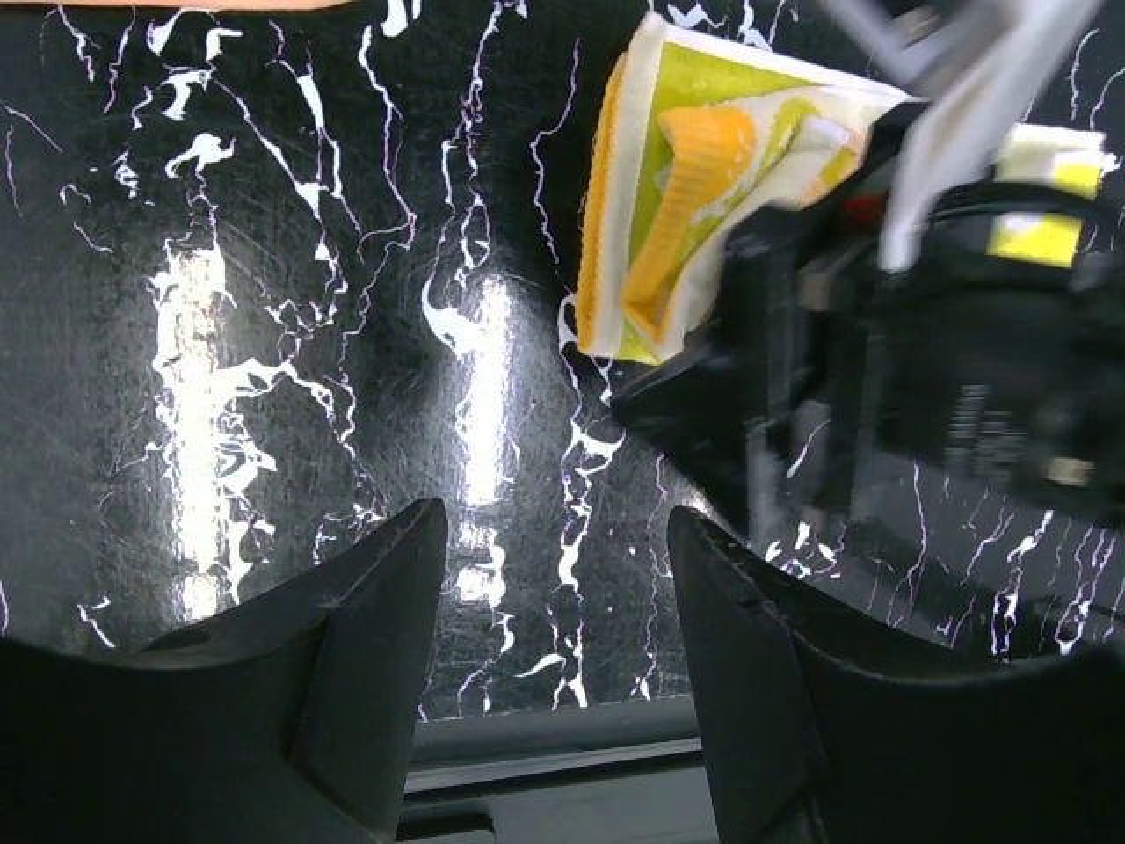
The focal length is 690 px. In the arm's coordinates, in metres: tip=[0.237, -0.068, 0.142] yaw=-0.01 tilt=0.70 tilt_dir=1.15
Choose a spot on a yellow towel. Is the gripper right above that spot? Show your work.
Yellow towel: pixel (716, 127)
Spot straight below the gripper: (452, 399)
Error right in the image ≈ 0.095 m
Error up in the image ≈ 0.103 m
Image right, in the arm's axes = (cos(yaw), sin(yaw)) = (cos(-0.01), sin(-0.01)) = (1.000, -0.010)
Image up, in the arm's axes = (-sin(yaw), cos(yaw)) = (0.010, 1.000)
Move = error right * image right + error up * image up = 0.095 * (1.000, -0.010) + 0.103 * (0.010, 1.000) = (0.096, 0.102) m
Target = tip + move = (0.237, -0.068) + (0.096, 0.102) = (0.333, 0.034) m
Length of the move = sqrt(0.096^2 + 0.102^2) = 0.140 m
Lined up (within 0.02 m)? 0.140 >= 0.02, so no
